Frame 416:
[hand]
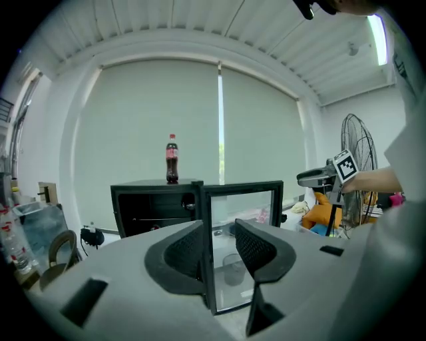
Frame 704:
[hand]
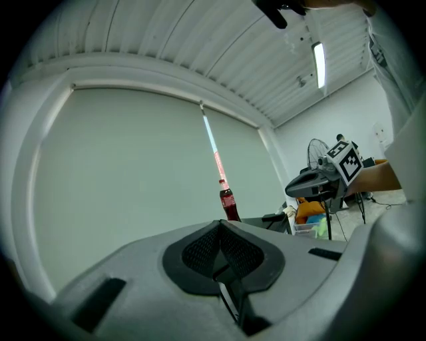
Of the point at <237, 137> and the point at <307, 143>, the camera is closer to the point at <237, 137>.
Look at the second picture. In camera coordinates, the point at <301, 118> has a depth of 229 centimetres.
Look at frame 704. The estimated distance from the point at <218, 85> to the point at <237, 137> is 95 centimetres.
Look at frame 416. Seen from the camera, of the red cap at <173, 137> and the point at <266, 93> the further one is the point at <266, 93>.
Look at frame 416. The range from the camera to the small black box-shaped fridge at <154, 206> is 60 centimetres.
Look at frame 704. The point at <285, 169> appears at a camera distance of 213 centimetres.
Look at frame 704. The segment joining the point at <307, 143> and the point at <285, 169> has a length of 120 centimetres.
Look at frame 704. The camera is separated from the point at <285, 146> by 269 centimetres.
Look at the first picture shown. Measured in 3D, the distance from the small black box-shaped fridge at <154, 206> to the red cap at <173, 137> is 48 centimetres.
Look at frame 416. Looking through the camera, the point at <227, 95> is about 106 centimetres away.
